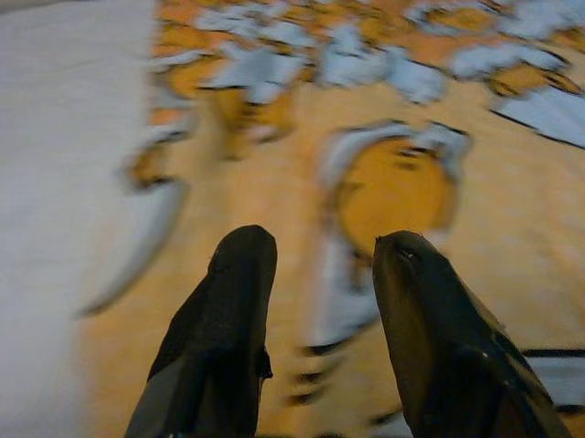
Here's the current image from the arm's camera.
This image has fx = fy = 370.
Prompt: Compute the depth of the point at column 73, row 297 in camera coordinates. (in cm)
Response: about 27.1 cm

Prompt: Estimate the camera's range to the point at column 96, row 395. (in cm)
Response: about 24.5 cm

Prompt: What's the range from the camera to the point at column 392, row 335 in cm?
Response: about 8.6 cm

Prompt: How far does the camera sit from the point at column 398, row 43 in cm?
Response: about 53.0 cm

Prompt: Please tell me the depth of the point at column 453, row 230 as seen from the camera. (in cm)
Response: about 28.9 cm

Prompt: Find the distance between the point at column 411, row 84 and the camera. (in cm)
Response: about 43.8 cm

